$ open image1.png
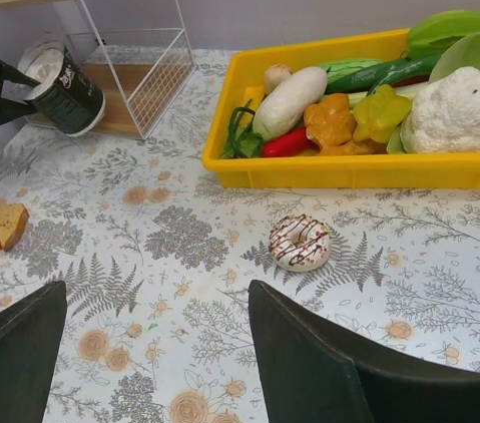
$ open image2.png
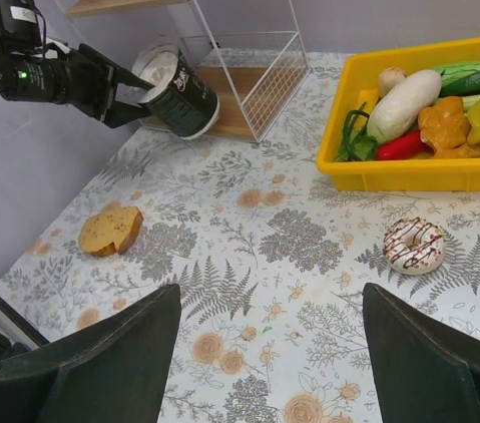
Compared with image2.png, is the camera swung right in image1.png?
Yes.
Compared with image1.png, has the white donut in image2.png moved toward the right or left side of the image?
Right.
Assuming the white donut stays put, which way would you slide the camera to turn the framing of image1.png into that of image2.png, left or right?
Left.
